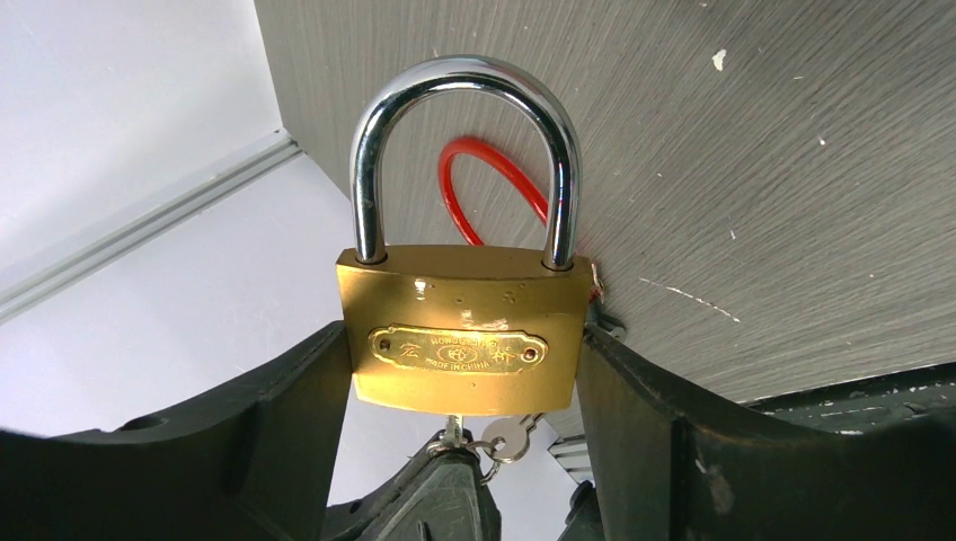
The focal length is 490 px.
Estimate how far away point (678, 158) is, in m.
0.294
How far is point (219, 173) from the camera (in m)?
0.857
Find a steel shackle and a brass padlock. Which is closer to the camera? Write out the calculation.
Steel shackle: at (476, 73), depth ≈ 10.3 cm
Brass padlock: at (466, 312), depth ≈ 12.7 cm
Depths: 10.3 < 12.7
Closer to the camera: steel shackle
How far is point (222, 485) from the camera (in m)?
0.071
